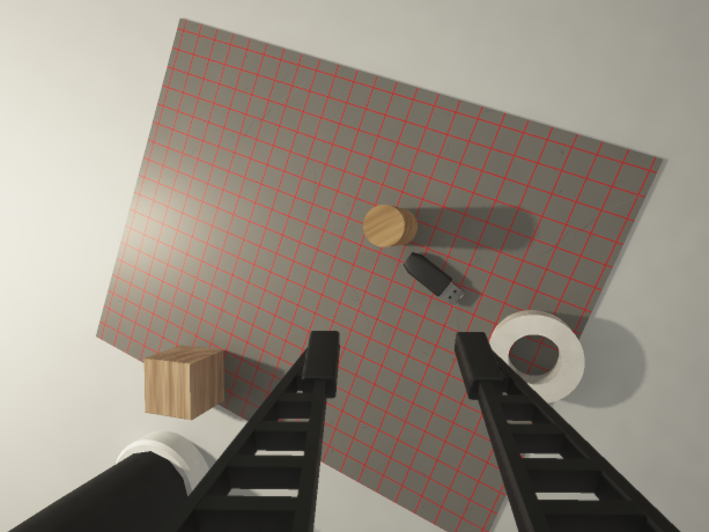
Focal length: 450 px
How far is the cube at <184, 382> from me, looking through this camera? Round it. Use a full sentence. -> The cube at <184, 382> has a depth from the camera of 34 cm.
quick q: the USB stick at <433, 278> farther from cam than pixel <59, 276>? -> no
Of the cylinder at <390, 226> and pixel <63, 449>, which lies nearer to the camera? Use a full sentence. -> Measured from the camera, the closer of the cylinder at <390, 226> and pixel <63, 449> is the cylinder at <390, 226>.
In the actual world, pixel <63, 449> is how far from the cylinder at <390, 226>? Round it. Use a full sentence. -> The real-world distance between pixel <63, 449> and the cylinder at <390, 226> is approximately 40 cm.
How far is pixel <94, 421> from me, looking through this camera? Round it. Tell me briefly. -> The camera is separated from pixel <94, 421> by 43 cm.
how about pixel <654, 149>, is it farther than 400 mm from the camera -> no
